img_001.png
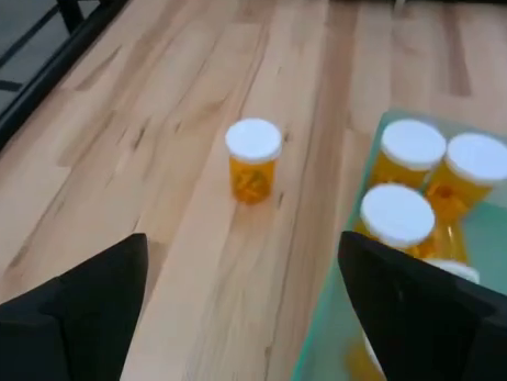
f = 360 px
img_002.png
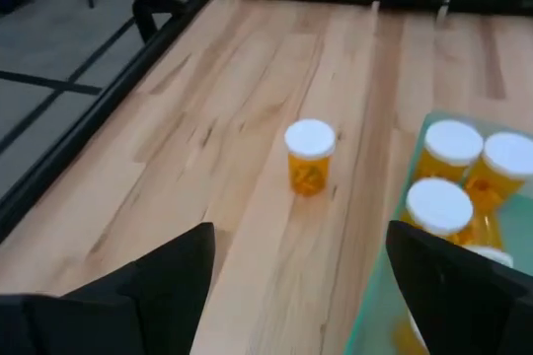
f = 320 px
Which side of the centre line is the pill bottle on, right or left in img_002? right
